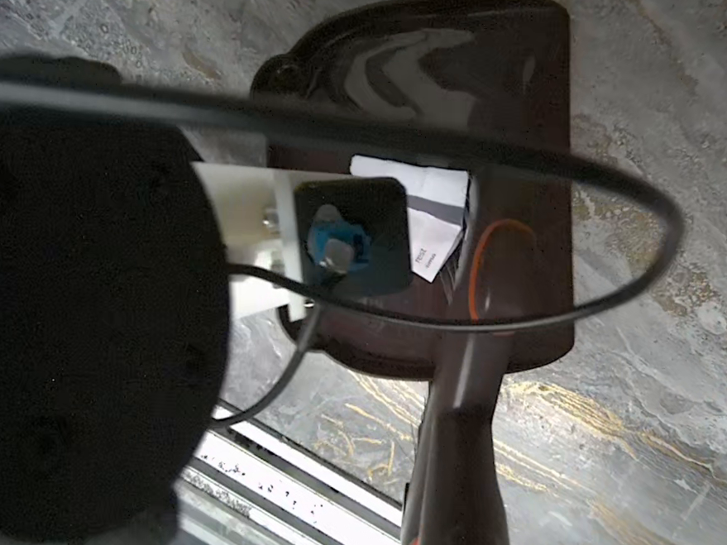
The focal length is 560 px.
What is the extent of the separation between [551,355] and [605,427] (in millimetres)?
49

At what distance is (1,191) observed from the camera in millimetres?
77

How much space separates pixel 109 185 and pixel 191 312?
23mm

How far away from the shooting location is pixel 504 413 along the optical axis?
0.302 meters

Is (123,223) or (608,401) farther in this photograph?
(608,401)

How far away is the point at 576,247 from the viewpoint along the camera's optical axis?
27.5 centimetres

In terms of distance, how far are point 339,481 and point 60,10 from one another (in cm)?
30.3

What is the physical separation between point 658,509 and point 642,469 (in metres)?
0.024

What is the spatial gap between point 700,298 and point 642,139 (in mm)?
81

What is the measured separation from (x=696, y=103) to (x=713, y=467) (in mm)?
177

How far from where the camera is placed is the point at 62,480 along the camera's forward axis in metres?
0.080

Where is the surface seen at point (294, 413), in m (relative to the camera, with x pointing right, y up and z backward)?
(-0.039, -0.081, -0.349)

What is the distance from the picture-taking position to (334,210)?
159 mm

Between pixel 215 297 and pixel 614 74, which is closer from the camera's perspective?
pixel 215 297

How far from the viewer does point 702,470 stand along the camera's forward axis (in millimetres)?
267

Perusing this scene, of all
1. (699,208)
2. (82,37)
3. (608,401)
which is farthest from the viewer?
(82,37)

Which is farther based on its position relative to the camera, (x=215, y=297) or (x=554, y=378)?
(x=554, y=378)

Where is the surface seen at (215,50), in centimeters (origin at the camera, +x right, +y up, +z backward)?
(-7.7, 11.4, -33.1)

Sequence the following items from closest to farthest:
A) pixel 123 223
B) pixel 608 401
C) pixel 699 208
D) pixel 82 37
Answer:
pixel 123 223 → pixel 699 208 → pixel 608 401 → pixel 82 37

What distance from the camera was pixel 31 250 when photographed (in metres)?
0.079

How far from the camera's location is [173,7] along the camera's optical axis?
0.336 meters

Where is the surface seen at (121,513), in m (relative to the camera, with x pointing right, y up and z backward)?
(-0.034, -0.033, -0.087)

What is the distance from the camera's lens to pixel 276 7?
0.314 meters
